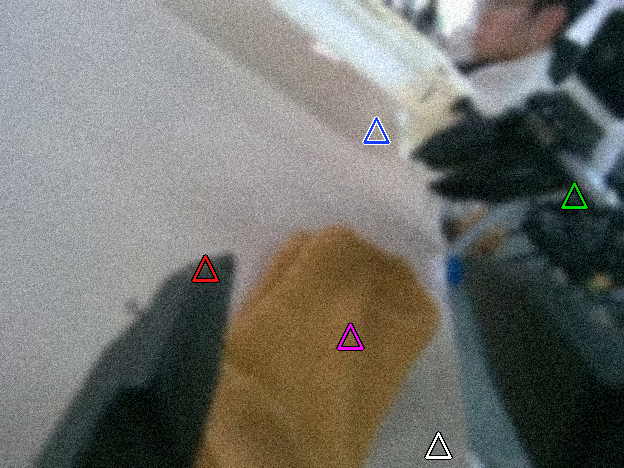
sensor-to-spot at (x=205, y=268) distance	9 centimetres
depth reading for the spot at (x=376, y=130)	47 centimetres
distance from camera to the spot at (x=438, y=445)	19 centimetres
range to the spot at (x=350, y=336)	19 centimetres
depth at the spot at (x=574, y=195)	21 centimetres
